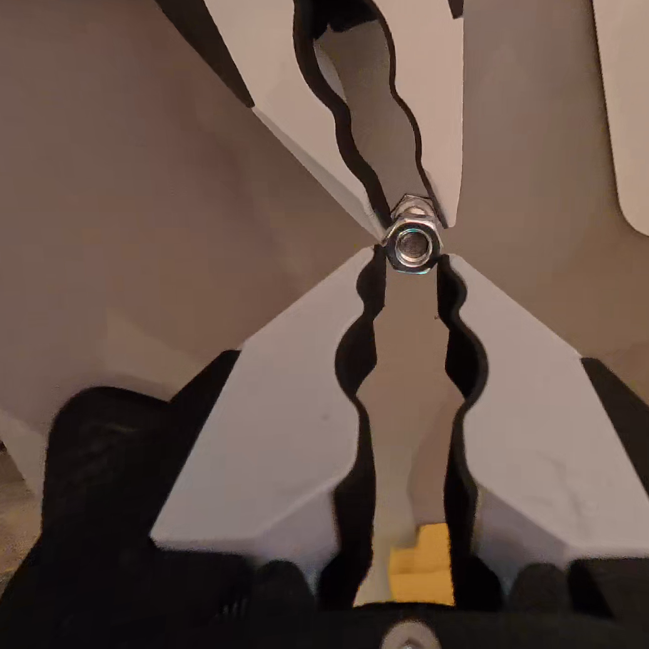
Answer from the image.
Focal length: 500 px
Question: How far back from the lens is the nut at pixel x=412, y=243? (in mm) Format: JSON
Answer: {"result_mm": 144}

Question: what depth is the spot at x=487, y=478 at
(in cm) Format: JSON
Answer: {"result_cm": 7.0}

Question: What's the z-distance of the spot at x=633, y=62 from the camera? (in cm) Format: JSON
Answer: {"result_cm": 23.9}

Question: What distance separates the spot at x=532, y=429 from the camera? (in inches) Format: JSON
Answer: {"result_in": 3.0}

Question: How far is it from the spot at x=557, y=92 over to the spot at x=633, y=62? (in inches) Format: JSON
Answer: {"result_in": 1.6}

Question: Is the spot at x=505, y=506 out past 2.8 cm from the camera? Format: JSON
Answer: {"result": true}

